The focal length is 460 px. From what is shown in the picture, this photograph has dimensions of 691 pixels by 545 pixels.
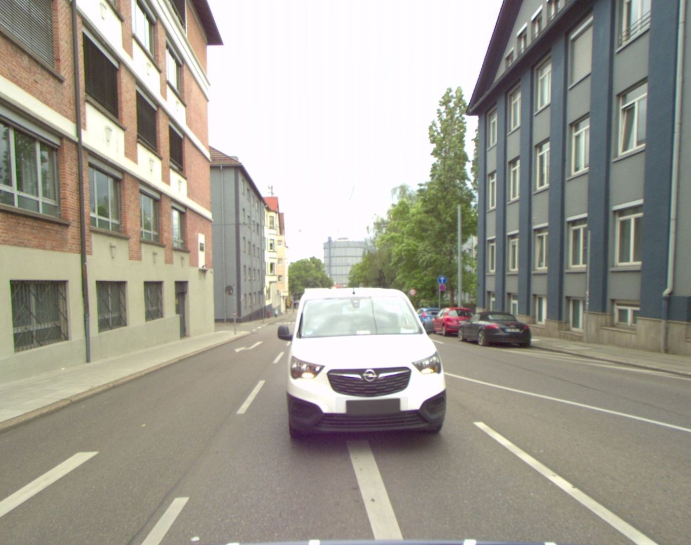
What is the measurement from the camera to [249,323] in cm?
3850

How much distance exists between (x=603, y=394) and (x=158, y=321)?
15.8 m

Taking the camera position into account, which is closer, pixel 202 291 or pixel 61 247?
pixel 61 247

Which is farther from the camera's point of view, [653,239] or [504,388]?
[653,239]

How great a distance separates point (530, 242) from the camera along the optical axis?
76.2 ft

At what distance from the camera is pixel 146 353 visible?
15.8 meters

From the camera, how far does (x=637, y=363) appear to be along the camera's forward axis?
13188 mm

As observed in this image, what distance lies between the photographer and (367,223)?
63.7 metres

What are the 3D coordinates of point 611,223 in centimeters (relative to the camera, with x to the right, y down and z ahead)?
(927, -164, 1717)

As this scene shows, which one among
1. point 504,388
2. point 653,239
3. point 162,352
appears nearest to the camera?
point 504,388

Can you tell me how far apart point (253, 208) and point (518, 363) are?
39.0 meters

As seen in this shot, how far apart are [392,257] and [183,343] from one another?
40786mm

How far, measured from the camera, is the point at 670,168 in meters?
14.4

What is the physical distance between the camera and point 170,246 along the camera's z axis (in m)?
20.3

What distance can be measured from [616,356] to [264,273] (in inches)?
1785

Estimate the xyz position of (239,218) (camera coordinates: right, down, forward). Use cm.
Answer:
(-937, -458, 3989)

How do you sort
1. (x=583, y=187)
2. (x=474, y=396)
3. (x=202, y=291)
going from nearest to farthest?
(x=474, y=396)
(x=583, y=187)
(x=202, y=291)

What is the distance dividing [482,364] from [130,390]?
356 inches

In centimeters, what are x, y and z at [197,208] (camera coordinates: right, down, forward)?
(-824, -347, 2518)

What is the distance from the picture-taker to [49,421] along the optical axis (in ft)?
22.3

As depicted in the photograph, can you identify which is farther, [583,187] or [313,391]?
[583,187]

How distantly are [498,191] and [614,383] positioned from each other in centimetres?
1862

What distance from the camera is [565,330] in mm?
20013
